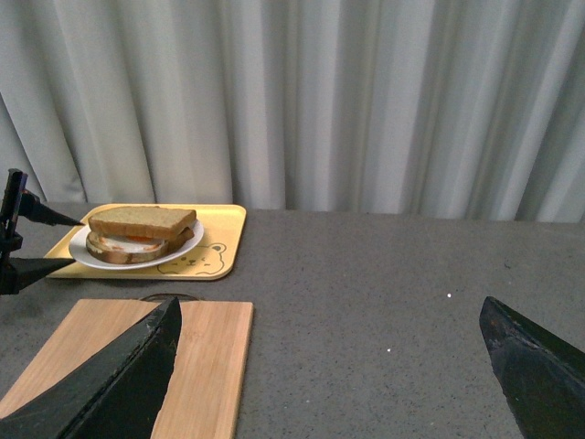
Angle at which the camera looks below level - 29 deg
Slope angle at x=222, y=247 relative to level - 1 deg
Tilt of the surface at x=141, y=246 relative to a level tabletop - 16 deg
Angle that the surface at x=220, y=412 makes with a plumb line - 89 deg
